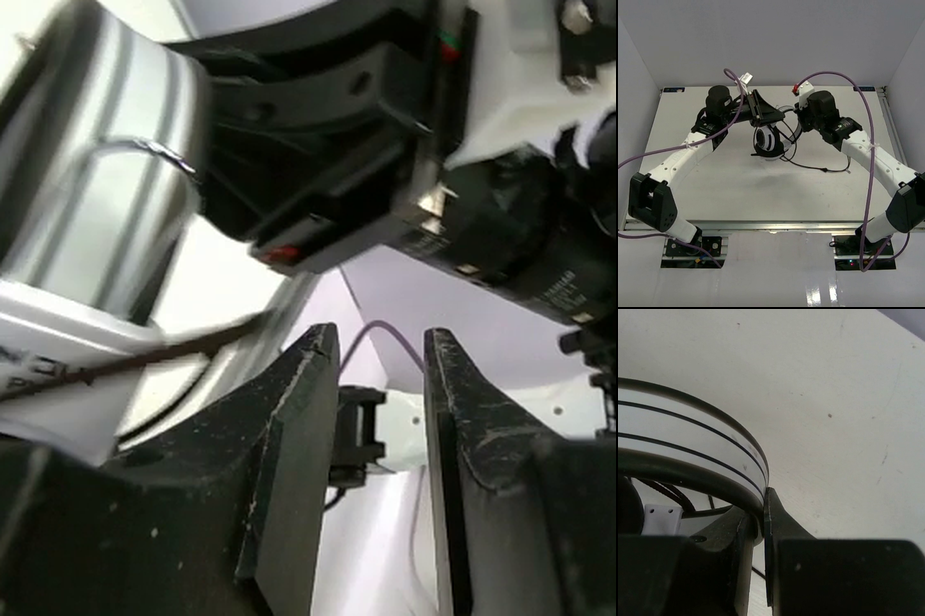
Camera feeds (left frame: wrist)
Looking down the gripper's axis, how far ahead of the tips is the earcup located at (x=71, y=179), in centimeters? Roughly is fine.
About 1 cm along the axis.
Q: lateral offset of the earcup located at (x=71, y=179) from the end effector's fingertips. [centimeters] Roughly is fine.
6 cm to the left.
